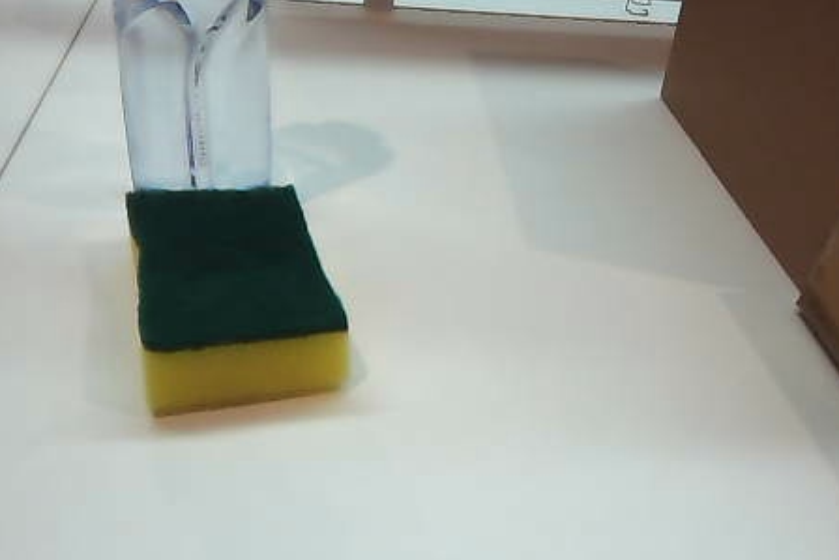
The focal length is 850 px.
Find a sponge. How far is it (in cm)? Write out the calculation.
Position in the image: (242, 324)
Edge pixels: (140, 303), (326, 282)
Span in the image = √((326 - 140)² + (303 - 282)²) = 187 px
Physical span ≈ 6.6 cm
Depth = focal length · physical span / span in the image = 850 · 6.6 / 187 = 30.0 cm
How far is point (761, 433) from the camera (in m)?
0.318
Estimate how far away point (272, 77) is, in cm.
53.5
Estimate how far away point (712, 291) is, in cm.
39.1
